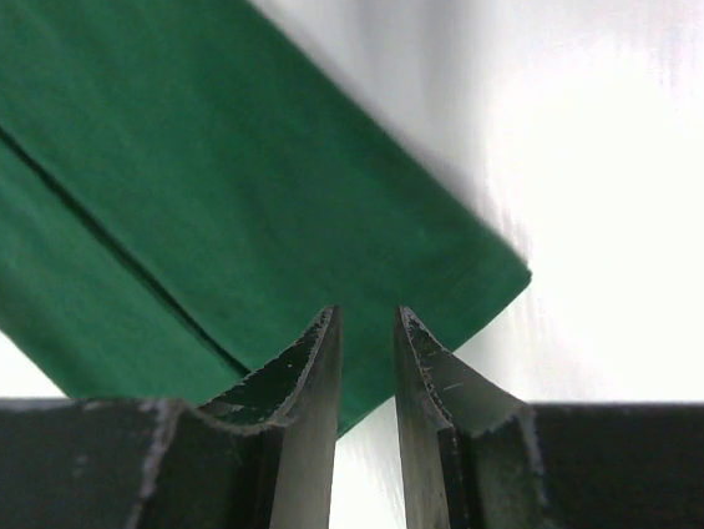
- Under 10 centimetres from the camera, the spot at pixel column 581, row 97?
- no
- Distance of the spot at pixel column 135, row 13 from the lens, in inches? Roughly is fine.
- That's 9 inches.
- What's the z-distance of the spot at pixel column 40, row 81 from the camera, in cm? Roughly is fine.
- Maybe 25 centimetres.
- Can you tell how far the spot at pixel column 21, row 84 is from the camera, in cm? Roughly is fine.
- It's 25 centimetres away.
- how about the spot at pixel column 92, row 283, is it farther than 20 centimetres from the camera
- yes
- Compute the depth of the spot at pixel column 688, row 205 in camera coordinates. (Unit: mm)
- Somewhere near 175 millimetres.
